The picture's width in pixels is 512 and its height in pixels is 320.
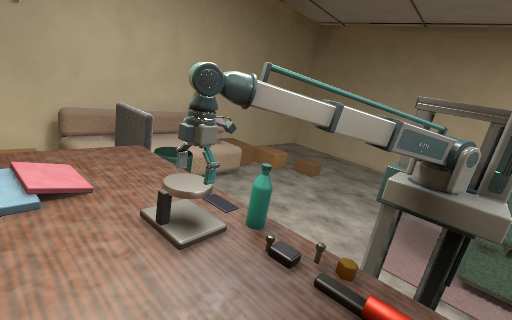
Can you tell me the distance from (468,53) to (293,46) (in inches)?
116.66

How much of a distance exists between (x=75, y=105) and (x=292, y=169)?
305.9 centimetres

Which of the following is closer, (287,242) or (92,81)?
(287,242)

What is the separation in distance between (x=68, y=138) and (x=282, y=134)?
428.8 cm

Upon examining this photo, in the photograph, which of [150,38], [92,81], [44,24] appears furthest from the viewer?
[150,38]

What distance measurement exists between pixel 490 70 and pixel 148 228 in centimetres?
549.5

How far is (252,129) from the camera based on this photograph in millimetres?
5290

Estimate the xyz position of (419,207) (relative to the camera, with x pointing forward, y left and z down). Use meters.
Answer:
(0.919, -0.562, 0.163)

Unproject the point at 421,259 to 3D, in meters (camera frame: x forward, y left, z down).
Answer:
(2.377, -1.471, 0.884)

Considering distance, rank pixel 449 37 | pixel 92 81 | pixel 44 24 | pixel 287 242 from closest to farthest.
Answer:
pixel 287 242 < pixel 44 24 < pixel 92 81 < pixel 449 37

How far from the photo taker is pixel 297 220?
270.4cm

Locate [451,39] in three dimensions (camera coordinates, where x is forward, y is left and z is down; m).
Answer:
(4.469, -3.266, -2.013)

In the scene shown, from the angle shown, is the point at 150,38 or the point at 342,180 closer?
the point at 150,38

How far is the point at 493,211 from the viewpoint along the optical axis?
2.656ft

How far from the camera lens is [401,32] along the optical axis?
4922mm

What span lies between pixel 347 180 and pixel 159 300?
4.17m

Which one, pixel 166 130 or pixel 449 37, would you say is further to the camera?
pixel 449 37

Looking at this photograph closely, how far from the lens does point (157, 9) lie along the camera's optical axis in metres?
3.23

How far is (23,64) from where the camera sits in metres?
2.49

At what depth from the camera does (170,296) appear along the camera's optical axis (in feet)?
1.86

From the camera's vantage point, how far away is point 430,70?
184.92 inches

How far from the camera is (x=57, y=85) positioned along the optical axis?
2729mm

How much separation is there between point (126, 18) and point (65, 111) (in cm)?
125.4
